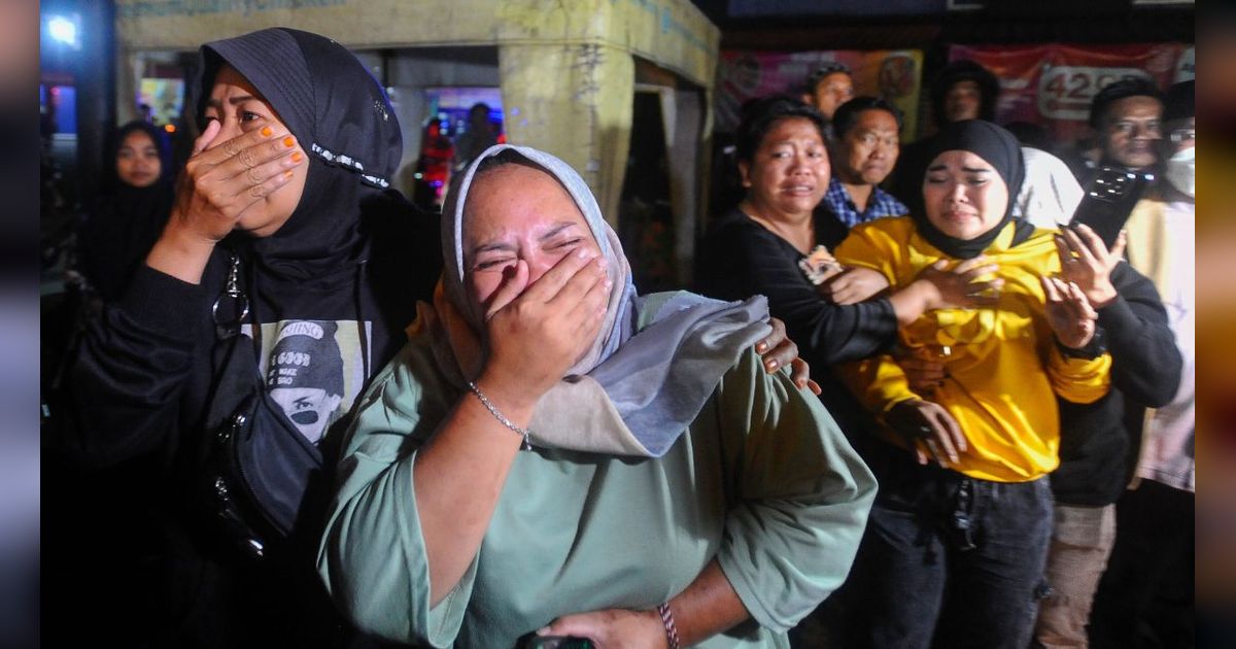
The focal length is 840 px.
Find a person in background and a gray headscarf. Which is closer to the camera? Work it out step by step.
Person in background: pixel (804, 260), depth ≈ 170.8 cm
Gray headscarf: pixel (623, 352), depth ≈ 120.7 cm
Comparison: 120.7 < 170.8
Answer: gray headscarf
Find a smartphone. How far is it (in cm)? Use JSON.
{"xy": [1110, 202], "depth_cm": 155.1}
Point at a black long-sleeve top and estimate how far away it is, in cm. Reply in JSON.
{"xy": [1130, 390], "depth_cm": 156.9}
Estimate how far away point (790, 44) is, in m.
2.055
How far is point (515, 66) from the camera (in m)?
1.754
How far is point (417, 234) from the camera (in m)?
1.485
